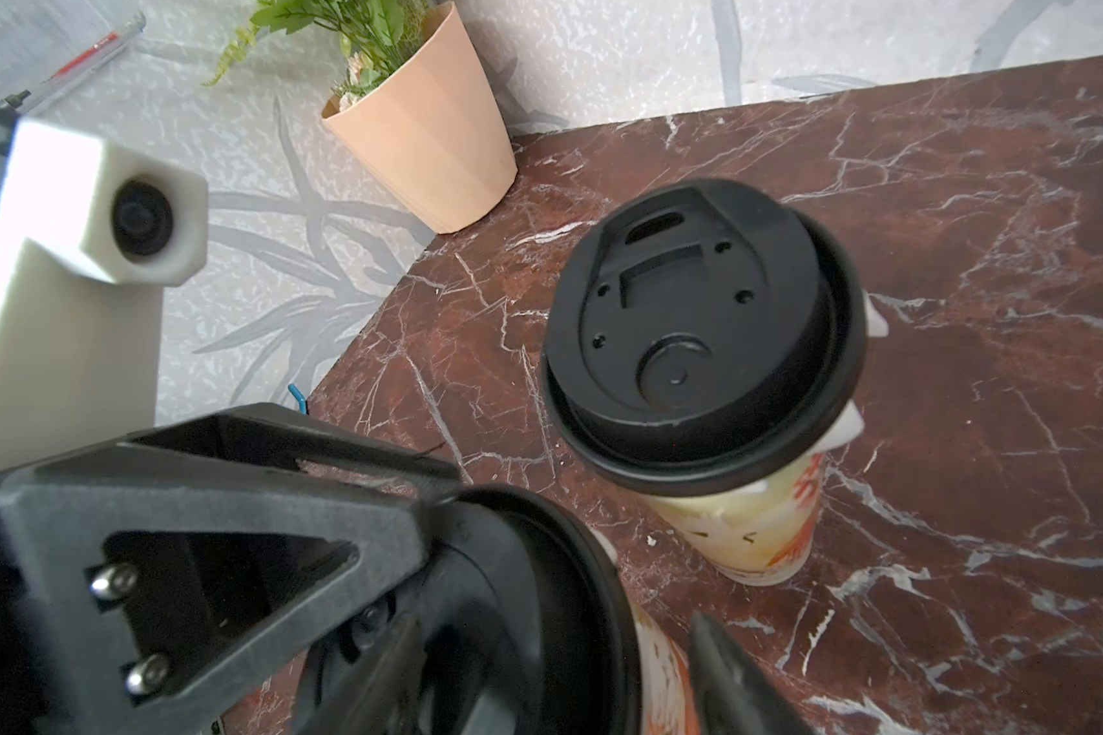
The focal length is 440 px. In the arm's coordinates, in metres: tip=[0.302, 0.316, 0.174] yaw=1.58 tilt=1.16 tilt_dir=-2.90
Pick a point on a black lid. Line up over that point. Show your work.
Black lid: pixel (702, 354)
Where the gripper would land: (555, 631)
Gap right in the picture ≈ 0.042 m
Gap up in the picture ≈ 0.054 m
Picture right, in the arm's axes = (cos(yaw), sin(yaw)) = (cos(1.58), sin(1.58)) = (-0.009, 1.000)
Picture up, in the arm's axes = (-sin(yaw), cos(yaw)) = (-1.000, -0.009)
Move = gap right × picture right + gap up × picture up = 0.042 × (-0.009, 1.000) + 0.054 × (-1.000, -0.009) = (-0.054, 0.042) m
New position = tip + move = (0.302, 0.316) + (-0.054, 0.042) = (0.248, 0.358) m
Length of the move = √((-0.054)² + 0.042²) = 0.068 m
Lined up before moving (within 0.02 m)? 0.068 ≥ 0.02, so no
